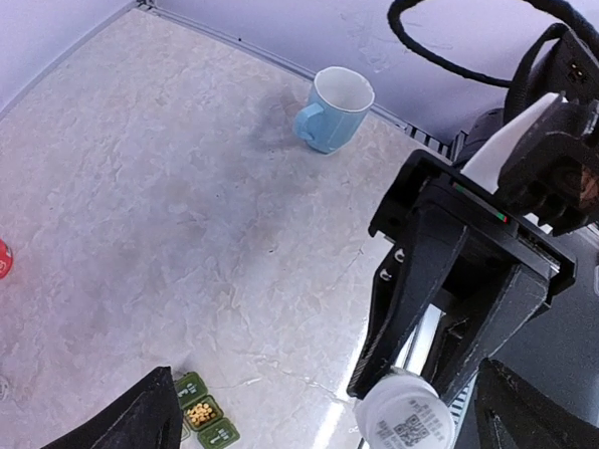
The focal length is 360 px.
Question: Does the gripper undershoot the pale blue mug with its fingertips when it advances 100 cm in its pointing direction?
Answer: no

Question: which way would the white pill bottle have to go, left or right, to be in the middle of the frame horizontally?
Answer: left

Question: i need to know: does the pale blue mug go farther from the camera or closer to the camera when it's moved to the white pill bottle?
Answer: closer

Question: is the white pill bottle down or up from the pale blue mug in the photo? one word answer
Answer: down

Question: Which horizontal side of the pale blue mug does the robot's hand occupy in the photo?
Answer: left

